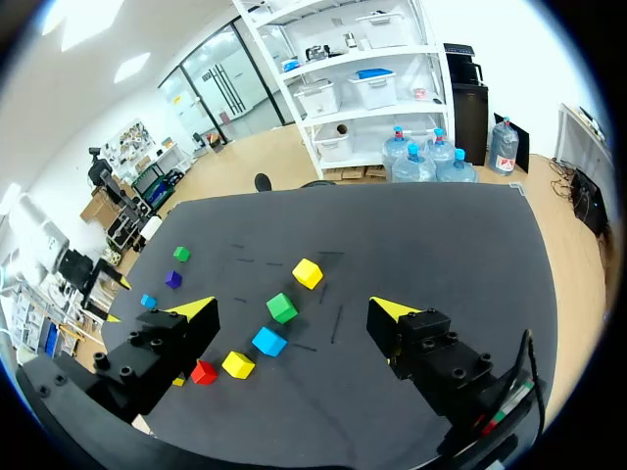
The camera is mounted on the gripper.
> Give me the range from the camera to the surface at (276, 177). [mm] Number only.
2225
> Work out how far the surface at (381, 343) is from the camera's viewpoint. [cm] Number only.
8.4
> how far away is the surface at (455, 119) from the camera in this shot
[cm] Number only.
98.6
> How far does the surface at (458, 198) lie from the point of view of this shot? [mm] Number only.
307
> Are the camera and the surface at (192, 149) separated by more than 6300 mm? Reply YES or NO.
NO.
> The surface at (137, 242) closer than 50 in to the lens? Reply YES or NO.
NO.
